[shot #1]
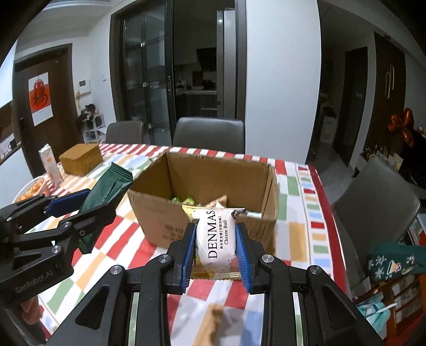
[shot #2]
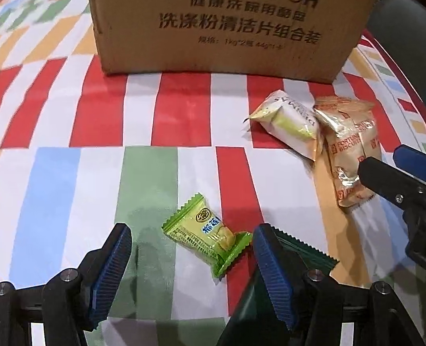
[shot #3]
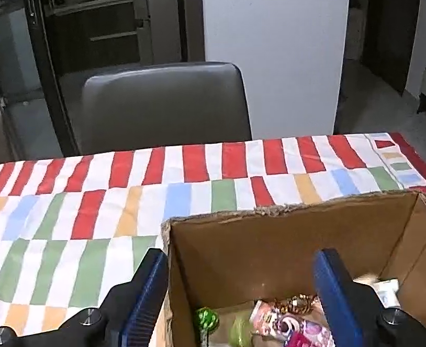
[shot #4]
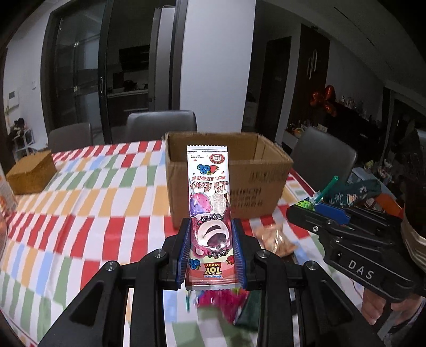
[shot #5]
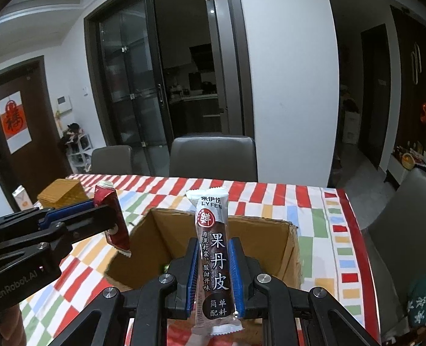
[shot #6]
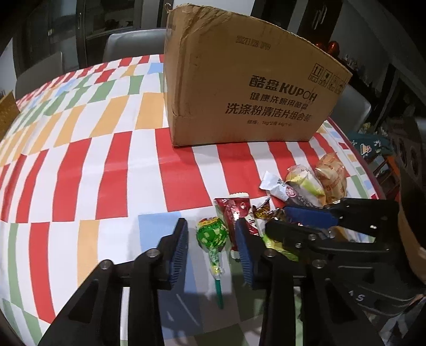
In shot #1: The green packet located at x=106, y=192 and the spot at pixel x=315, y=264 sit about thirty-eight centimetres from each other.
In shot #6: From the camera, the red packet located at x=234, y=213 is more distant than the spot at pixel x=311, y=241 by five centimetres.
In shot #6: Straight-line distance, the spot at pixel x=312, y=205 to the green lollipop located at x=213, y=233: twelve centimetres.
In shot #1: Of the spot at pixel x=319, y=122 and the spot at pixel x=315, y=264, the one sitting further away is the spot at pixel x=319, y=122.
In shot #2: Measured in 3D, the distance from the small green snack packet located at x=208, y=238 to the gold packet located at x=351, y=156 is eleven centimetres.
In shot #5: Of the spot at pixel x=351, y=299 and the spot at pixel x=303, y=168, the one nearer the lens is the spot at pixel x=351, y=299.
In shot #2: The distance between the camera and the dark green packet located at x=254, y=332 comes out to eleven centimetres.
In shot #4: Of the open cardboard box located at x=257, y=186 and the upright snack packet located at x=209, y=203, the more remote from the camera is the open cardboard box.
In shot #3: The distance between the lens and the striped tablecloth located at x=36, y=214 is forty-eight centimetres.
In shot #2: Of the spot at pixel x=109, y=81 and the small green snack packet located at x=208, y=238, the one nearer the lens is the small green snack packet located at x=208, y=238.
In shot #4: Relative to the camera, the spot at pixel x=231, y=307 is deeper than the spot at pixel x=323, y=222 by seven centimetres.
